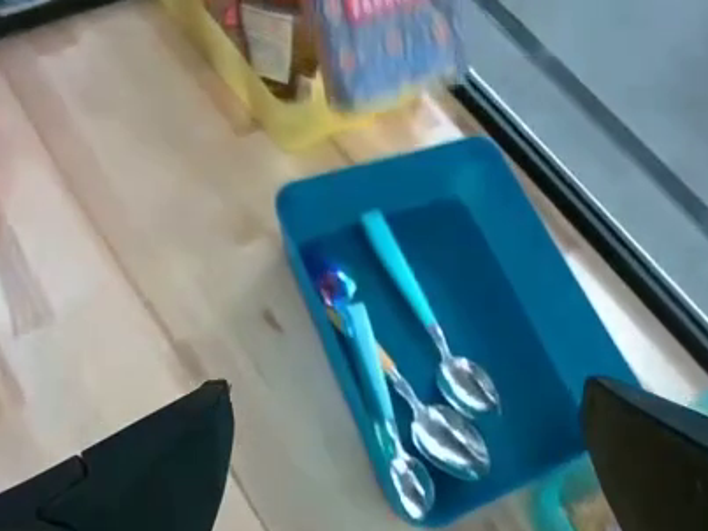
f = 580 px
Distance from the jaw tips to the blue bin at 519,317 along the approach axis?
34.4 cm
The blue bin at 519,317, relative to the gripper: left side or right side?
Right
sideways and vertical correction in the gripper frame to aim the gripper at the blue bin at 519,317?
11.1 cm right, 11.2 cm down
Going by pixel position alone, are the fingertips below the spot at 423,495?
No
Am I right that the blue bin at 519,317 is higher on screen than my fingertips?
Yes
